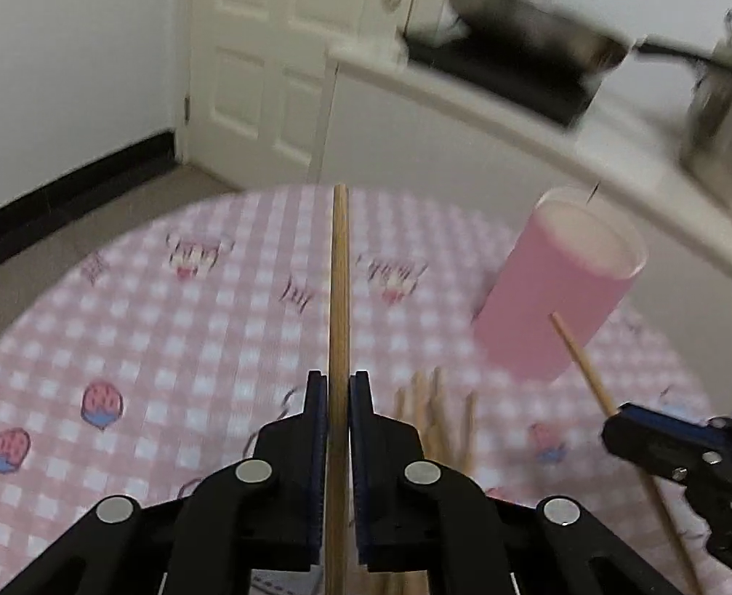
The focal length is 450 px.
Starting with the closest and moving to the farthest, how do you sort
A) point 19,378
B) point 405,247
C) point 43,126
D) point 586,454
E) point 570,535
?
1. point 570,535
2. point 19,378
3. point 586,454
4. point 405,247
5. point 43,126

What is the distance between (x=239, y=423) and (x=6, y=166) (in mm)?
1434

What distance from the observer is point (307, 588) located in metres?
0.181

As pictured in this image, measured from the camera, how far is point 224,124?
4.740ft

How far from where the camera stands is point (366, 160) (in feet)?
2.022

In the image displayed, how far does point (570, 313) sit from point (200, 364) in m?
0.224

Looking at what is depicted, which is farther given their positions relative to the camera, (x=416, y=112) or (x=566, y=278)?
(x=416, y=112)

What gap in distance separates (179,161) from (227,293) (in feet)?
5.197

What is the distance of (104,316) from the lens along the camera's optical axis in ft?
0.863

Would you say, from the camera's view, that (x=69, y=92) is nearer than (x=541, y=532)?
No

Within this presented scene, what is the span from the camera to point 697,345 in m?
0.471

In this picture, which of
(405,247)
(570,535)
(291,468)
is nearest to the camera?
(570,535)

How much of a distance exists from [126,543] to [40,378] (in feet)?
0.737

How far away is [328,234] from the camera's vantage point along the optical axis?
1.209 ft

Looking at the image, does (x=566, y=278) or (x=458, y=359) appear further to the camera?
(x=458, y=359)

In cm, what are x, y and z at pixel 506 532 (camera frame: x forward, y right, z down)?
(7.2, 2.6, 4.3)

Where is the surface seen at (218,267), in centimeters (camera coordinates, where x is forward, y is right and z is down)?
(31.7, -10.8, -2.2)

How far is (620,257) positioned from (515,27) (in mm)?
420

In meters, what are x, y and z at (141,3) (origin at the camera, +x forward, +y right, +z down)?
(1.126, -0.740, -0.978)

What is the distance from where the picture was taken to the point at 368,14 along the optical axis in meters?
0.957

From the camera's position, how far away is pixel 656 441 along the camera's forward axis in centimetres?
13.8

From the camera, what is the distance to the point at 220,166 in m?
1.569

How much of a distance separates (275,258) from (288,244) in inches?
0.83
